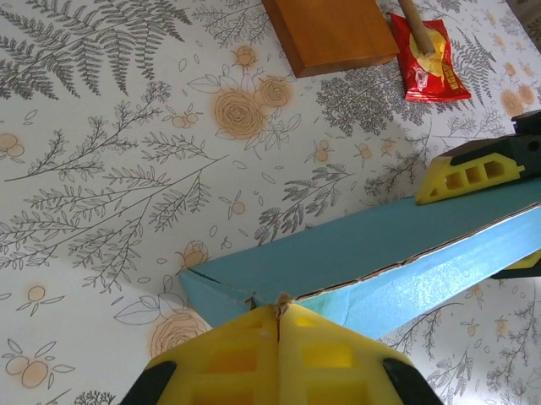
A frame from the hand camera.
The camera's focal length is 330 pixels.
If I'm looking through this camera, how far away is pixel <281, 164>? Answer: 26.6 cm.
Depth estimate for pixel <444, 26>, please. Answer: 40.2 cm.
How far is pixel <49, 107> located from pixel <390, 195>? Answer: 27.3 cm.
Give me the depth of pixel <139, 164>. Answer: 22.5 cm.
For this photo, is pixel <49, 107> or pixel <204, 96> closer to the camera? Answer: Pixel <49, 107>.
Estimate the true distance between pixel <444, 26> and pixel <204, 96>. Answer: 33.0 cm.
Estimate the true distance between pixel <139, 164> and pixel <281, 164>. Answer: 10.6 cm.
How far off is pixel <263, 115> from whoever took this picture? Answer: 27.2 cm.
